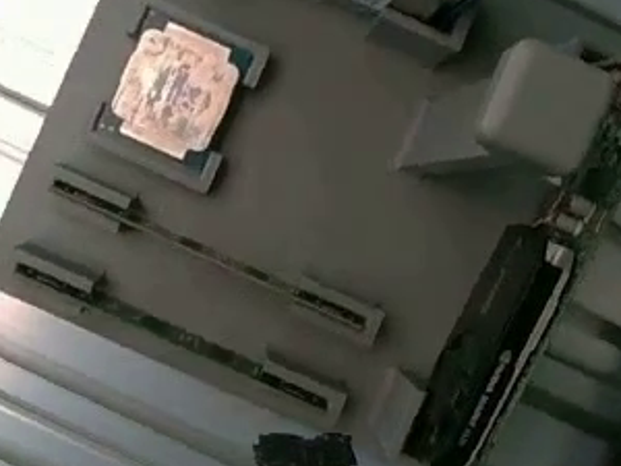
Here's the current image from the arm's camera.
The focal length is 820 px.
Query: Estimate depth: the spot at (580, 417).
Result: 37.0 cm
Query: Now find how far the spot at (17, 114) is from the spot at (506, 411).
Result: 22.7 cm
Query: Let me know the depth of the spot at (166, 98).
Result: 32.2 cm
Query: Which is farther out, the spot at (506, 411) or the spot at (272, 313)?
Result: the spot at (272, 313)
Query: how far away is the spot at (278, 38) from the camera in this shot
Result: 33.7 cm
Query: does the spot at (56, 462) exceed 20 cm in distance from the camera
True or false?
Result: true
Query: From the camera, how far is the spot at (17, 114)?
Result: 33.9 cm
